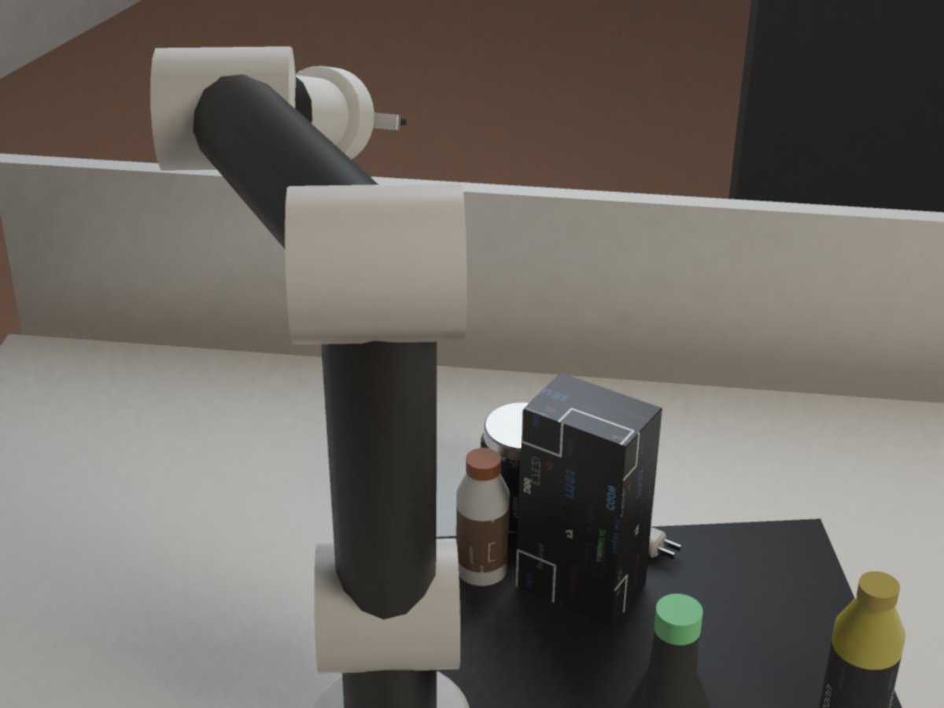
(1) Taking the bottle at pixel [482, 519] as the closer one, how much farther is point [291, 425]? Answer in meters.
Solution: Close to 0.24 m.
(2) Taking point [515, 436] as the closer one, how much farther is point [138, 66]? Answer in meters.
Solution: Close to 3.18 m.
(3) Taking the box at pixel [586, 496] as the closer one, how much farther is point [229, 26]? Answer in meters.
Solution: Close to 3.58 m.
